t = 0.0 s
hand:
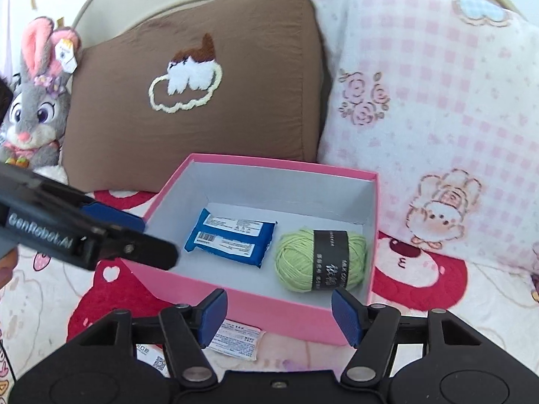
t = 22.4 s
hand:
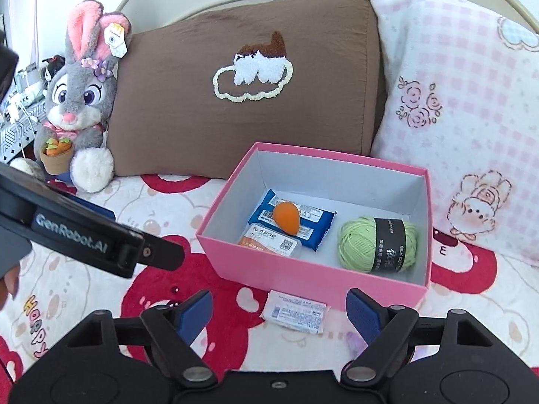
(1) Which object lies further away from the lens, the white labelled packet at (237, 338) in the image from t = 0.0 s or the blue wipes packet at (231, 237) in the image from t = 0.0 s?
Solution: The blue wipes packet
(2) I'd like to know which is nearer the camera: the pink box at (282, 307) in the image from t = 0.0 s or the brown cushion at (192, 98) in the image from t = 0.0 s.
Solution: The pink box
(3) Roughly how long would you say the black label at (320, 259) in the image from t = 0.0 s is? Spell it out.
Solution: Seven centimetres
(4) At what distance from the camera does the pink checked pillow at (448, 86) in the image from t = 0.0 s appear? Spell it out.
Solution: Twenty-five centimetres
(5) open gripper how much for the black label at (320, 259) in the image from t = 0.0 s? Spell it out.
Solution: Four centimetres
